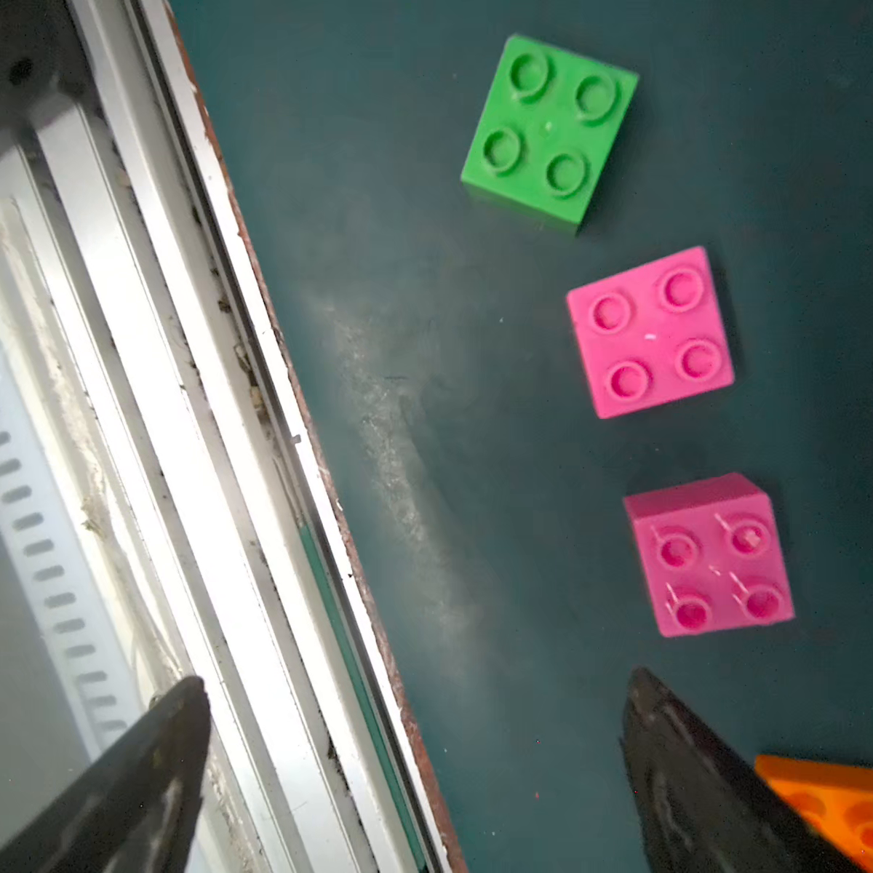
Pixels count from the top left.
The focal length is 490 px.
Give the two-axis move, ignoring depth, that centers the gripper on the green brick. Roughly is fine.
right by 31 mm, up by 96 mm
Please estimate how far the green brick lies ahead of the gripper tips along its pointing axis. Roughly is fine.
74 mm
